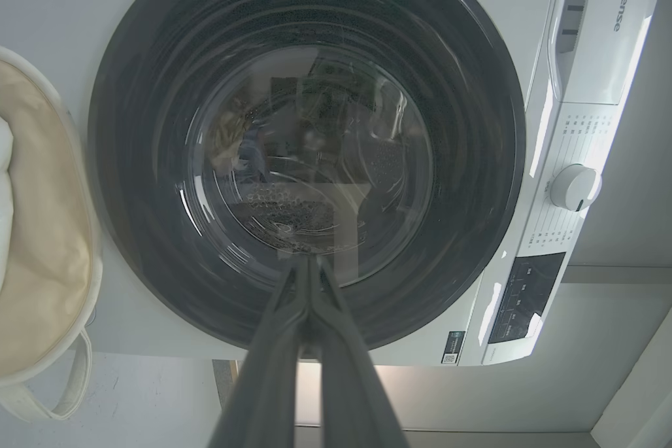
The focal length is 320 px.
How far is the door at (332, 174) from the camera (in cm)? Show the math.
True size ≈ 47.8 cm
Edges: (91, 174), (521, 174)
Size in the image = 521 − 91 = 430 px
Depth = focal length × true size / size in the image = 320 × 47.8 / 430 = 35.6 cm
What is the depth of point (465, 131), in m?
0.359
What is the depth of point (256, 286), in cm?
44.9
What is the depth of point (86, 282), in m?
0.393
